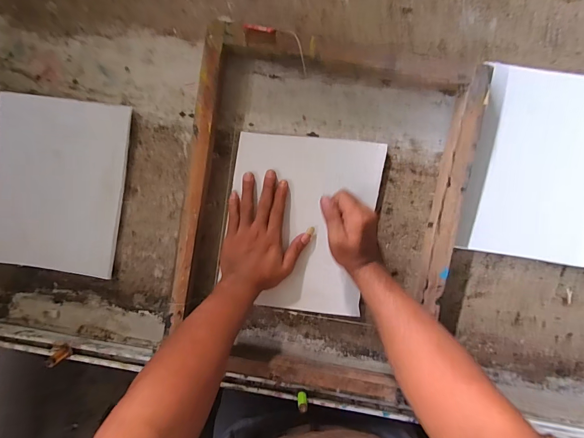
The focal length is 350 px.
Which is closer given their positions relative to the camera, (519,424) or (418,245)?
(519,424)

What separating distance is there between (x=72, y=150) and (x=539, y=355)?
79.6cm

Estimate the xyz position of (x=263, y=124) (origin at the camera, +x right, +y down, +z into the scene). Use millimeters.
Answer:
(-46, -147, 553)

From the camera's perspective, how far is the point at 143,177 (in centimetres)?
55.2

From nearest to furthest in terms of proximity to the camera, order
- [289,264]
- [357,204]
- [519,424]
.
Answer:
[519,424] < [357,204] < [289,264]

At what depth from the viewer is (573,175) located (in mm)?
538

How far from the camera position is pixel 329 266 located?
0.553 m

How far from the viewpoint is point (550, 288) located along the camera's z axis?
560 mm

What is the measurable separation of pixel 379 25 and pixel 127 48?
385 millimetres

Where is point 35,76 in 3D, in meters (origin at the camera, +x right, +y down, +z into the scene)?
(-0.405, -0.225, 0.539)

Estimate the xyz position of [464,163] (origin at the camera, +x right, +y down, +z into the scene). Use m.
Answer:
(0.240, -0.077, 0.505)

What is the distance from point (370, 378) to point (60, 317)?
509 millimetres

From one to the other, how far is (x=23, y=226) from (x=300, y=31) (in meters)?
0.532

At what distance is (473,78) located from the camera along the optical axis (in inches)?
19.49

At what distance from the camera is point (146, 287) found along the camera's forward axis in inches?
22.22

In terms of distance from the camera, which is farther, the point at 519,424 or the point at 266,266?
the point at 266,266

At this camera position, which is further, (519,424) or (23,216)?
(23,216)

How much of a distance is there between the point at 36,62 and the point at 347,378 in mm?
687

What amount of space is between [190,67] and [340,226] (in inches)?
13.21

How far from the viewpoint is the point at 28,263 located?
1.796 ft

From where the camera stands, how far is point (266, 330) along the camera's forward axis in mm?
572

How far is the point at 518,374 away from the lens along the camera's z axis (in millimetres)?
570

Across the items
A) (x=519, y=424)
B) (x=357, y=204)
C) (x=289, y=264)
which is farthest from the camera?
(x=289, y=264)
